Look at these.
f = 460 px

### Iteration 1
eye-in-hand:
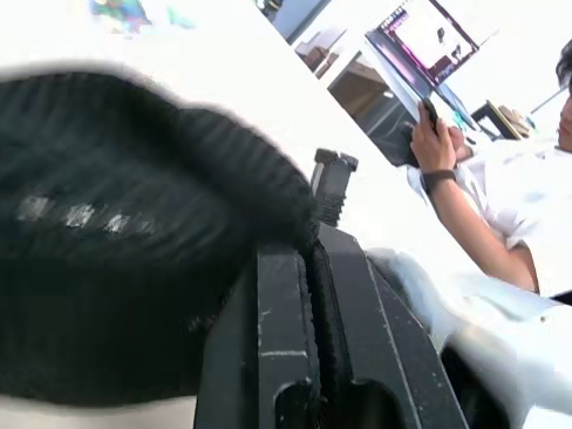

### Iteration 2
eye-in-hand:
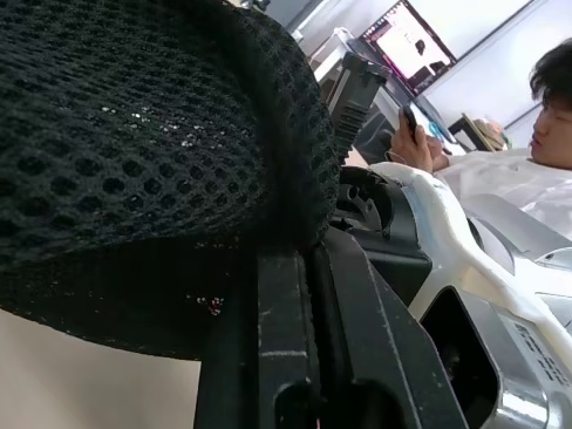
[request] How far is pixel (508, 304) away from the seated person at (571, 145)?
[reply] Roughly 95.6 centimeters
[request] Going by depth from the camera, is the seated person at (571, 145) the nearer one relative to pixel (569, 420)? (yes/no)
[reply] No
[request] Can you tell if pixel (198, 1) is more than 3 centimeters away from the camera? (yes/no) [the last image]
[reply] Yes
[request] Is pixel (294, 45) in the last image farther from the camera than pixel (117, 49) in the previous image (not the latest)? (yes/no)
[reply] No
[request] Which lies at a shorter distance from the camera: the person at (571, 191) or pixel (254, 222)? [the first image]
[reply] Pixel (254, 222)
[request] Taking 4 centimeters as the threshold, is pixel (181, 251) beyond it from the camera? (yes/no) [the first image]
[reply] Yes
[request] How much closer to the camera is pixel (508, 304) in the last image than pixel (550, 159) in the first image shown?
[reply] 82.9 centimeters
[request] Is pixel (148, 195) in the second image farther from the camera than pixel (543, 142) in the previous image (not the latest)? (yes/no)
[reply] No
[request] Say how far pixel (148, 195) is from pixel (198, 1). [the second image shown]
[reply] Roughly 3.9 centimeters
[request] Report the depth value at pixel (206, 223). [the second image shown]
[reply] Roughly 7.5 centimeters
